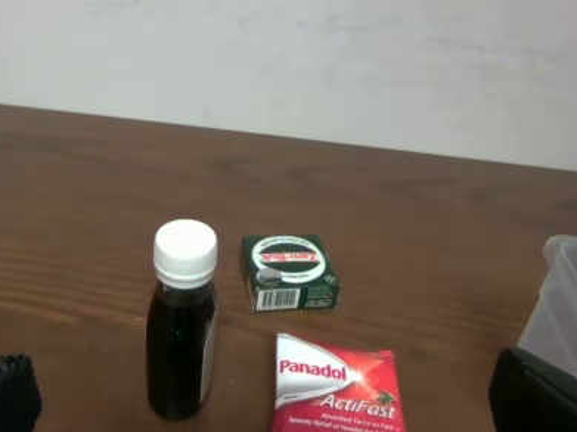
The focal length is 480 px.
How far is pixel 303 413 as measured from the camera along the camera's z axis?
0.244 meters

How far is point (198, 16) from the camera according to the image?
0.531 metres

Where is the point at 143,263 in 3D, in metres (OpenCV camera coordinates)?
(-0.115, 0.037, 0.373)

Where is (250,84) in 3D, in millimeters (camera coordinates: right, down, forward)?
(-47, -159, 574)

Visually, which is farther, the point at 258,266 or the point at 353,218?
the point at 353,218

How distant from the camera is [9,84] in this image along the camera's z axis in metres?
0.575

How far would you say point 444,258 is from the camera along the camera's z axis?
440 mm

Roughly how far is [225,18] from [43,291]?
1.171 ft

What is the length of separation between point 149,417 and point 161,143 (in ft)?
1.179

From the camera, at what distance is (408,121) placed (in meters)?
0.600

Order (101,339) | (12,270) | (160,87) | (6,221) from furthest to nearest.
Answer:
(160,87)
(6,221)
(12,270)
(101,339)

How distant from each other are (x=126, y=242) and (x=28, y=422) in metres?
0.313

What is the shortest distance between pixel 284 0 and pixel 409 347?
1.261ft

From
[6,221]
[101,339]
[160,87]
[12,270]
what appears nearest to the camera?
[101,339]

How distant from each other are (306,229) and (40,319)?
235mm

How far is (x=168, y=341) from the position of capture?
0.764 feet

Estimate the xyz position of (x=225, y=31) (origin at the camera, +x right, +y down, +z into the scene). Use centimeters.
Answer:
(-7.3, -21.1, 53.9)

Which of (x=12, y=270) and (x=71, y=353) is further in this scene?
(x=12, y=270)

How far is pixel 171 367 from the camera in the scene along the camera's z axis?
0.792 feet

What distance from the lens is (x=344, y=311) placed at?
0.362 meters

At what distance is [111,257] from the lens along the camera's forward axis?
0.373 m

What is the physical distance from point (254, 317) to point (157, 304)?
0.122 m

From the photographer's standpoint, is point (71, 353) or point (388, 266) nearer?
point (71, 353)
